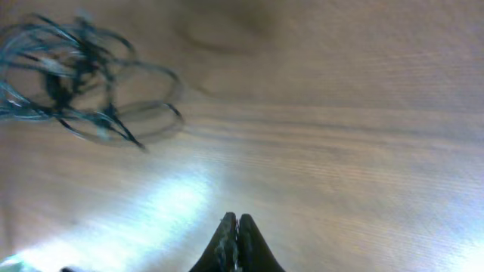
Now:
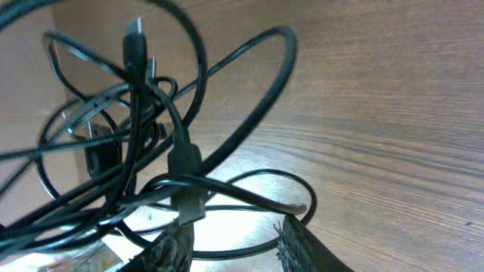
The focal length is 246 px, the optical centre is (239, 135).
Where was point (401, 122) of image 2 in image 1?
[252, 91]
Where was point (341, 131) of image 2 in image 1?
[214, 105]
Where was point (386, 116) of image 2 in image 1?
[242, 88]
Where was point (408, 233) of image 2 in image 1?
[268, 183]
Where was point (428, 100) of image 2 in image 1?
[265, 71]
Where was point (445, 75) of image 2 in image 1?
[272, 51]
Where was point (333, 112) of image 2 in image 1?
[207, 89]
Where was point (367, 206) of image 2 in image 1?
[240, 167]
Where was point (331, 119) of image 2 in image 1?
[207, 96]
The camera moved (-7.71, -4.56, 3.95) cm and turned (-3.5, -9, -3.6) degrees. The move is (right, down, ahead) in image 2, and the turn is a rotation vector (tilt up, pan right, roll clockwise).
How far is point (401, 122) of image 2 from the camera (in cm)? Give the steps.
In image 1: (252, 91)
Lens distortion: small
With the camera's turn undone = (252, 91) rotated by (3.5, 9, 3.6) degrees = (295, 76)
Disparity in x = 295 - 401 = -106 px
Pixels from centre = 295 - 239 = 56 px
Depth = (focal length * move right - pixels from centre * move ahead) / disparity = (246 * (-7.71) - 56 * 3.95) / (-106) = (-1896.66 - 221.2) / (-106) = -2117.86 / (-106) = 20.0 cm
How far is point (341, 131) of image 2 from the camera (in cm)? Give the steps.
In image 1: (214, 105)
Lens distortion: small
With the camera's turn undone = (214, 105) rotated by (3.5, 9, 3.6) degrees = (255, 89)
Disparity in x = 255 - 341 = -86 px
Pixels from centre = 255 - 239 = 16 px
Depth = (focal length * move right - pixels from centre * move ahead) / disparity = (246 * (-7.71) - 16 * 3.95) / (-86) = (-1896.66 - 63.2) / (-86) = -1959.86 / (-86) = 22.8 cm
